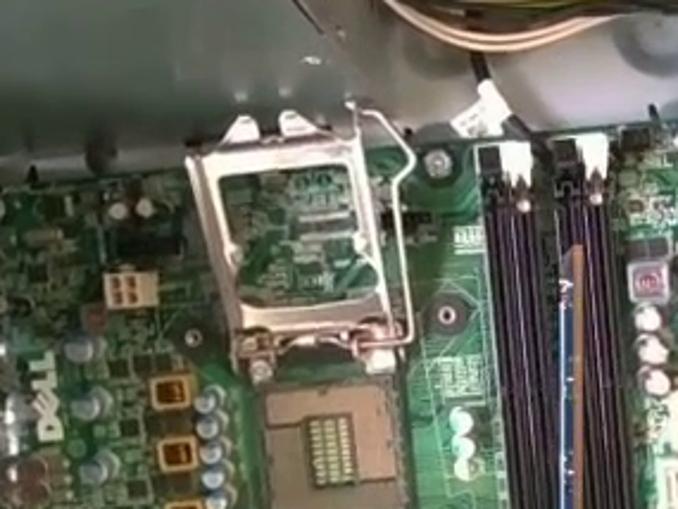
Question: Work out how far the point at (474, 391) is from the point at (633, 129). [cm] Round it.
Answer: 9 centimetres

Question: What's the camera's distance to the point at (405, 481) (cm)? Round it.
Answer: 27 centimetres

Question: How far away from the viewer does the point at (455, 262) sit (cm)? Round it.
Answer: 27 centimetres

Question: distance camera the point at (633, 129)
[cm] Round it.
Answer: 26 centimetres

